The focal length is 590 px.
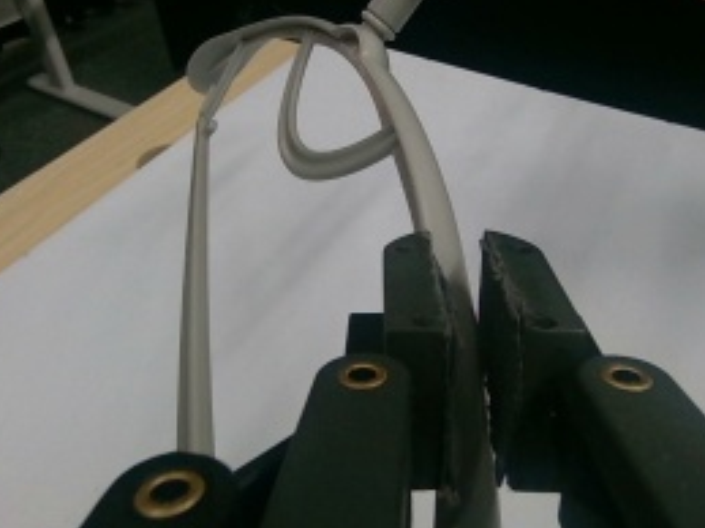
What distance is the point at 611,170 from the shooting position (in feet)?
1.594

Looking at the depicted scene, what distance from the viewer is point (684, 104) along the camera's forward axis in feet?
2.689

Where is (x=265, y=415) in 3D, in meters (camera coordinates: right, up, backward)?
(-0.047, -0.084, -0.336)

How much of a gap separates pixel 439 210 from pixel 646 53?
86.2 cm

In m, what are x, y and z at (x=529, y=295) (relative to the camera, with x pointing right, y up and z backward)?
(0.026, -0.005, -0.085)

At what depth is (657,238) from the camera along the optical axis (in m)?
0.428

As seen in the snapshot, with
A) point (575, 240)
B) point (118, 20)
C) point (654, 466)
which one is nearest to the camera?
point (654, 466)

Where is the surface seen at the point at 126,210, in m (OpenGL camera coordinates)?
(-0.167, 0.040, -0.456)

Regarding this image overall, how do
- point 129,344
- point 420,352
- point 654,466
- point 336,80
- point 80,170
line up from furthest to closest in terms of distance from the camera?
point 336,80, point 80,170, point 129,344, point 420,352, point 654,466

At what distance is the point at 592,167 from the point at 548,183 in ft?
0.161

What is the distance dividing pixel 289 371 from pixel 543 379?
29.0cm

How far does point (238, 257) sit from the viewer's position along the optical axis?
1.386ft

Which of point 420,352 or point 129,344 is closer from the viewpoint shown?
point 420,352

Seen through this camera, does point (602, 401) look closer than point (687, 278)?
Yes

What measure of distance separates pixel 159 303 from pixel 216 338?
0.165ft

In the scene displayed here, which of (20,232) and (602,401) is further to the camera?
(20,232)

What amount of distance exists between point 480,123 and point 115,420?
38.2 centimetres

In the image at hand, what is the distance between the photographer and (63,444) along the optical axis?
328 mm

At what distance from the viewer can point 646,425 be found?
0.060 meters

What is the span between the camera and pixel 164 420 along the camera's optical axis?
33.6cm

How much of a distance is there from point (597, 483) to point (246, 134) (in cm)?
49.6

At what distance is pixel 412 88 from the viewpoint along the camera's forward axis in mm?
578

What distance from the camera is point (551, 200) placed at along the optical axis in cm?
45.9
